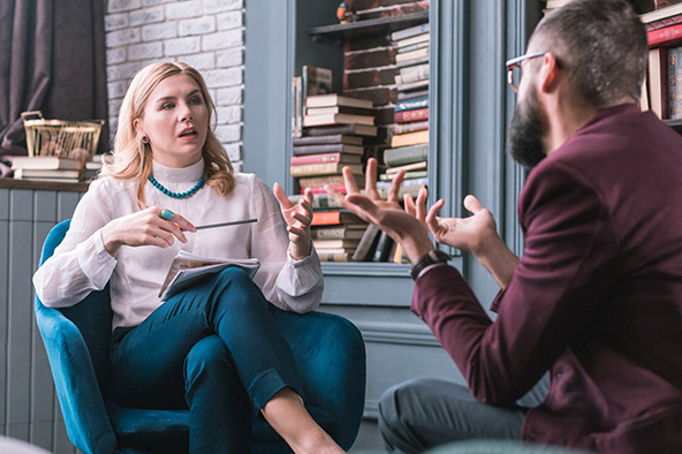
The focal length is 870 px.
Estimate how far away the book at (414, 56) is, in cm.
342.2
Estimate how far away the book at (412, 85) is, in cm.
339.8
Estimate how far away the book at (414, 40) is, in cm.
342.0
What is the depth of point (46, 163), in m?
3.471
